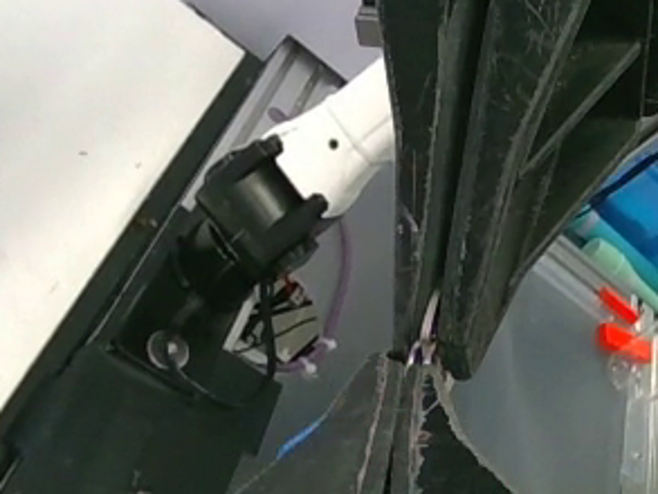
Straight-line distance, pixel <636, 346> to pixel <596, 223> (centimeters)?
Approximately 17.5 cm.
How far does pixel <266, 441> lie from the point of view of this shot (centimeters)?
Approximately 64.3 cm.
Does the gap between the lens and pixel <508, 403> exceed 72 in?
Nope.
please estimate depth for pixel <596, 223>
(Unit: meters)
Approximately 1.068 m.
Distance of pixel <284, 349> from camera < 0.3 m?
Nope.
